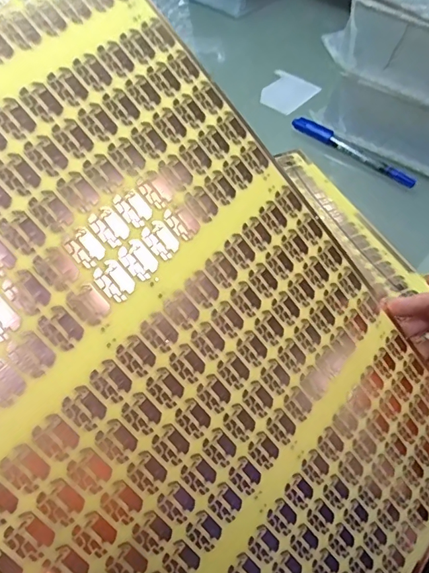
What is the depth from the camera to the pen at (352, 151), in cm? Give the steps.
Opposite edges: (293, 119), (416, 183)
True size parallel to the image plane ~ 13.9 cm
Size in pixels = sqrt((416 - 293)**2 + (183 - 119)**2) = 139 px
Focal length ~ 460 px
Distance = focal length * true size / size in pixels = 460 * 13.9 / 139 = 46.0 cm
